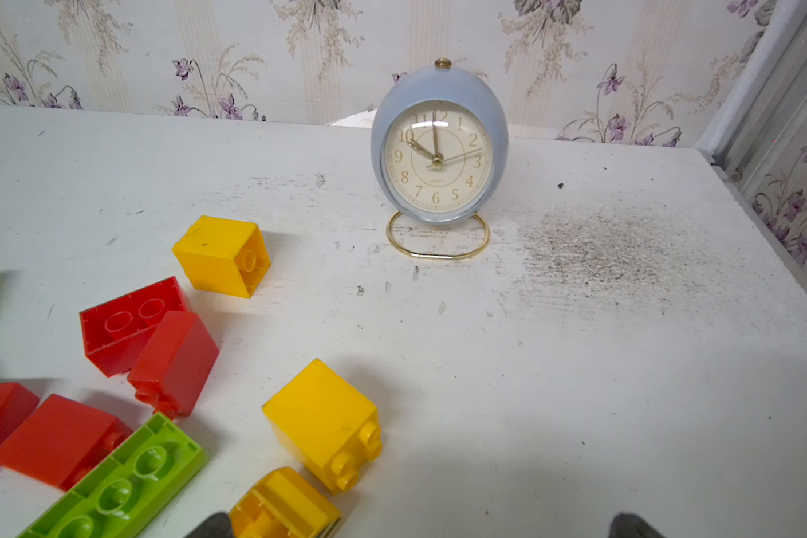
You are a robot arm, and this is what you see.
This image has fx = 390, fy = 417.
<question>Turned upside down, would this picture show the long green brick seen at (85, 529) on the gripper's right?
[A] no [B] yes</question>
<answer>[B] yes</answer>
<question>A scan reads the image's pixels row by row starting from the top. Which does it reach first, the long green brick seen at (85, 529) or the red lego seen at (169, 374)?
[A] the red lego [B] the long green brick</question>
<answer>[A] the red lego</answer>
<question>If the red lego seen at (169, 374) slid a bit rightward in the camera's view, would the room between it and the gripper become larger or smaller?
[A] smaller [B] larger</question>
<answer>[A] smaller</answer>
